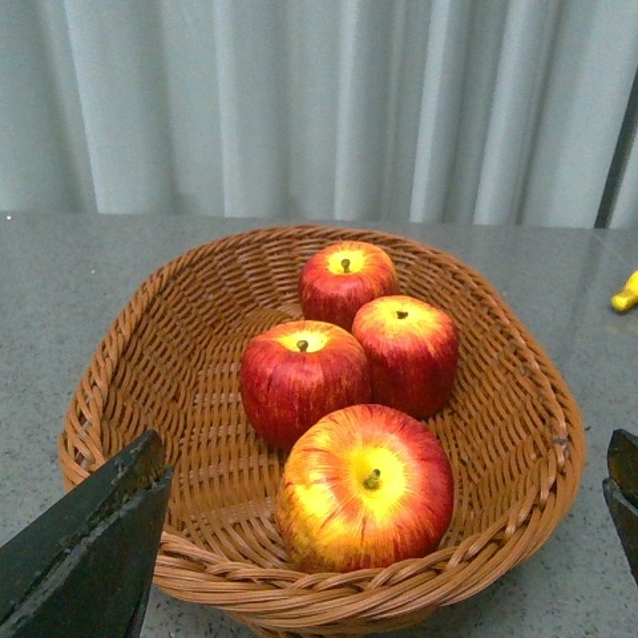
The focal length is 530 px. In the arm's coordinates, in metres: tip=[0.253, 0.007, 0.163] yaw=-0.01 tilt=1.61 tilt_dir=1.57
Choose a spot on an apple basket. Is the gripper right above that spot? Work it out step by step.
Apple basket: pixel (162, 371)
Spot straight below the gripper: below the picture
Offset right in the picture ≈ -0.106 m
Offset up in the picture ≈ 0.193 m
Picture right, in the arm's axes = (cos(yaw), sin(yaw)) = (cos(-0.01), sin(-0.01)) = (1.000, -0.010)
Picture up, in the arm's axes = (-sin(yaw), cos(yaw)) = (0.010, 1.000)
Move = offset right * picture right + offset up * picture up = -0.106 * (1.000, -0.010) + 0.193 * (0.010, 1.000) = (-0.104, 0.194) m
Goal = tip + move = (0.253, 0.007) + (-0.104, 0.194) = (0.149, 0.201) m
Length of the move = sqrt((-0.104)^2 + 0.194^2) = 0.220 m
Lined up (within 0.02 m)? 0.220 >= 0.02, so no
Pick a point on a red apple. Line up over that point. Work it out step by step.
Red apple: pixel (305, 368)
Spot straight below the gripper: below the picture
Offset right in the picture ≈ -0.017 m
Offset up in the picture ≈ 0.140 m
Picture right, in the arm's axes = (cos(yaw), sin(yaw)) = (cos(-0.01), sin(-0.01)) = (1.000, -0.010)
Picture up, in the arm's axes = (-sin(yaw), cos(yaw)) = (0.010, 1.000)
Move = offset right * picture right + offset up * picture up = -0.017 * (1.000, -0.010) + 0.140 * (0.010, 1.000) = (-0.016, 0.140) m
Goal = tip + move = (0.253, 0.007) + (-0.016, 0.140) = (0.237, 0.147) m
Length of the move = sqrt((-0.016)^2 + 0.140^2) = 0.141 m
Lined up to begin with (within 0.02 m)? 0.141 >= 0.02, so no
